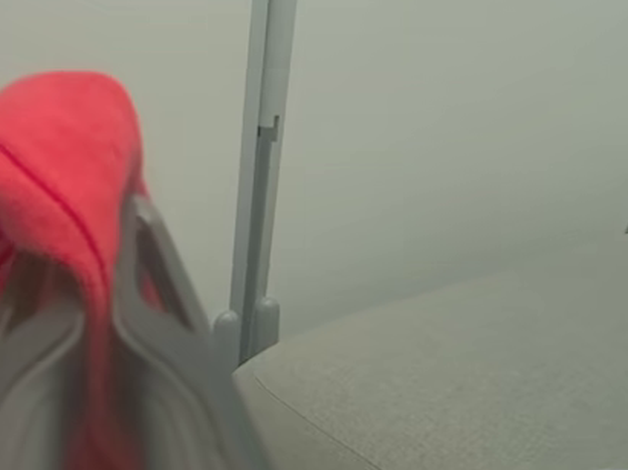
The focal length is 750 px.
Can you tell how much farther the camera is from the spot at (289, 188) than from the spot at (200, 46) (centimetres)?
Depth difference is 17.3 cm.
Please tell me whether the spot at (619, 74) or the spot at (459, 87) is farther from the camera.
I'd go with the spot at (619, 74).
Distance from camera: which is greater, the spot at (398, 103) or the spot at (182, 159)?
Probably the spot at (398, 103).
